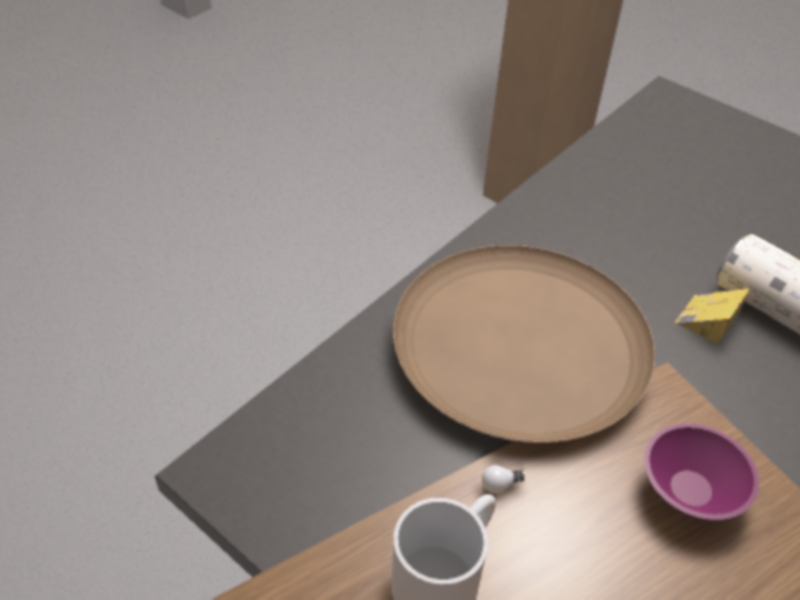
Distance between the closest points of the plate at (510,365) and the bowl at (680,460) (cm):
3.7 cm
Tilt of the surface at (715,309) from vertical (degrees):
50°
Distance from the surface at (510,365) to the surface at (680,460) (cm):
18.7 cm
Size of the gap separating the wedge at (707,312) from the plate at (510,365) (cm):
4.9 cm
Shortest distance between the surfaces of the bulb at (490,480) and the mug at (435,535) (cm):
3.7 cm
